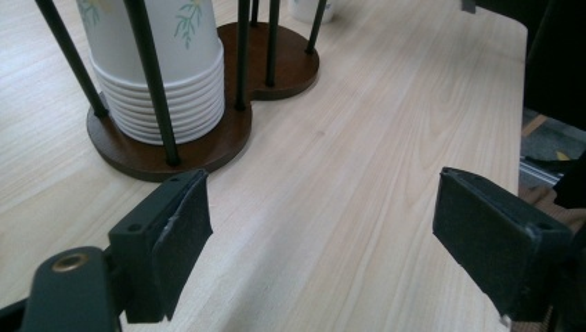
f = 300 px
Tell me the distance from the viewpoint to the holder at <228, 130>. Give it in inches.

Looks like 8.1 inches.

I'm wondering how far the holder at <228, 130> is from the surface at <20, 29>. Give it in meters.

Roughly 0.216 meters in a straight line.

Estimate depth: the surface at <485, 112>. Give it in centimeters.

Looks like 28.1 centimeters.

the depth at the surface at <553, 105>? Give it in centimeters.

I'd say 112.2 centimeters.

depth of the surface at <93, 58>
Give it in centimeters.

Depth: 15.6 centimeters.

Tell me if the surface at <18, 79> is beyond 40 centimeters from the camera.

no

